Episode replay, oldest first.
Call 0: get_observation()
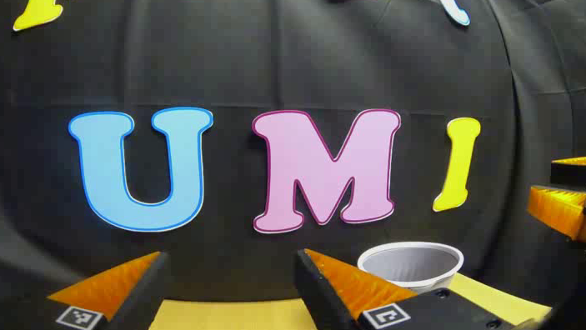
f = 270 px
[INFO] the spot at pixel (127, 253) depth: 48.2 centimeters
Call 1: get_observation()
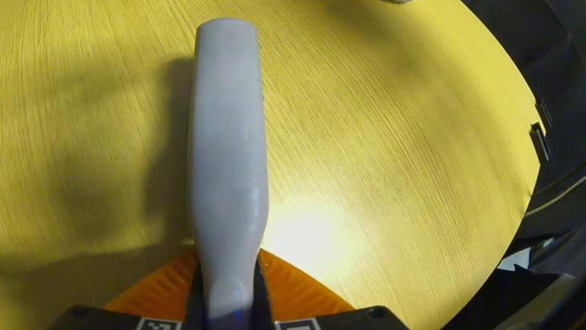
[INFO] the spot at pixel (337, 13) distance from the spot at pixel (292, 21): 5.9 centimeters
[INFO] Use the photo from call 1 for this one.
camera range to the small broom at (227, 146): 10.0 centimeters
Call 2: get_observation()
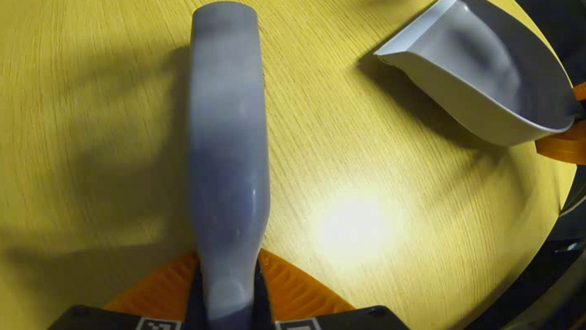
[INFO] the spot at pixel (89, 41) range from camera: 12.6 centimeters
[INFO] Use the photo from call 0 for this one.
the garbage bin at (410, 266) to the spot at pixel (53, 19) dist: 109.1 centimeters
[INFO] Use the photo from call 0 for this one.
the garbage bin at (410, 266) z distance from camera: 56.4 centimeters
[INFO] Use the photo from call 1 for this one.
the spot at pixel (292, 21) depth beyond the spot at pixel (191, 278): 9.2 centimeters
